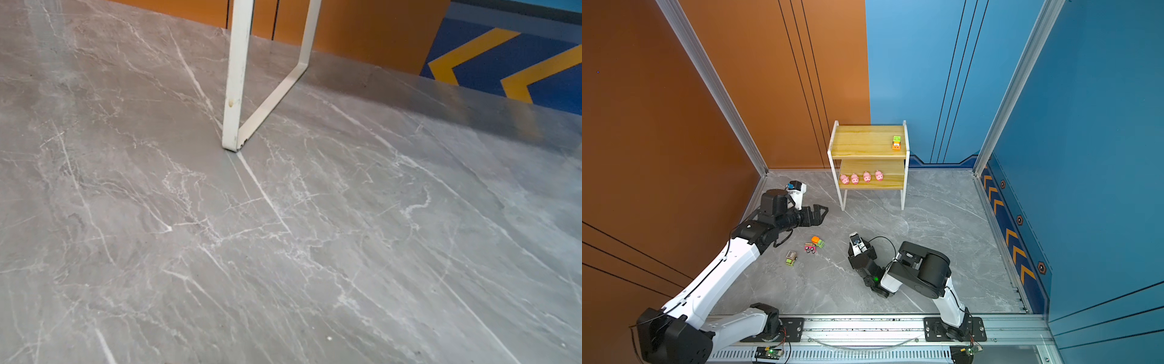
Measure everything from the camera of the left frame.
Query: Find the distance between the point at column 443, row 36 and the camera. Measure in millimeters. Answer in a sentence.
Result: Seen from the camera, the point at column 443, row 36 lies at a depth of 487 mm.
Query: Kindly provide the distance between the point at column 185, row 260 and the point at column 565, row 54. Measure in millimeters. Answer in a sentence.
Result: Measured point to point, the point at column 185, row 260 and the point at column 565, row 54 are 482 mm apart.
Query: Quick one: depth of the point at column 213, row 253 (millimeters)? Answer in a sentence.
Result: The range from the camera to the point at column 213, row 253 is 185 mm.
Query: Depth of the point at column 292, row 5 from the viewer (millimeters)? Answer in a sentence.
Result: Relative to the camera, the point at column 292, row 5 sits at a depth of 512 mm.
